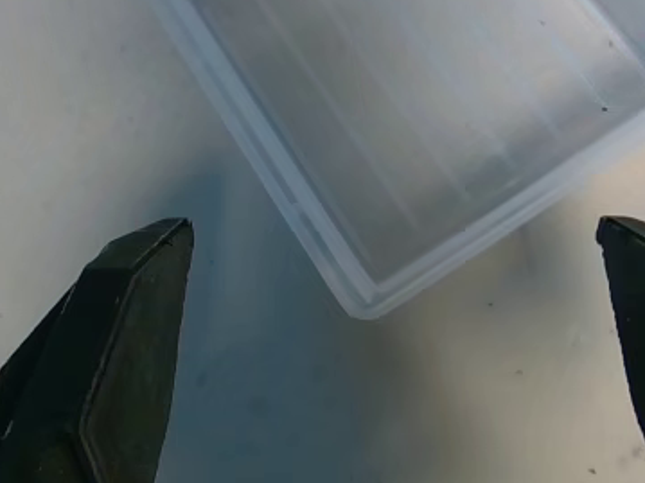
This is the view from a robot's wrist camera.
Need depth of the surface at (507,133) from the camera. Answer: 6.0 inches
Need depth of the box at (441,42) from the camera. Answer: 6.1 inches
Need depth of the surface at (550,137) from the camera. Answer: 6.0 inches
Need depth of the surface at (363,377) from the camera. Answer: 5.6 inches
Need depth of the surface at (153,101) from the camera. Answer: 6.3 inches
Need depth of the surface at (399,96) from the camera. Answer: 6.0 inches
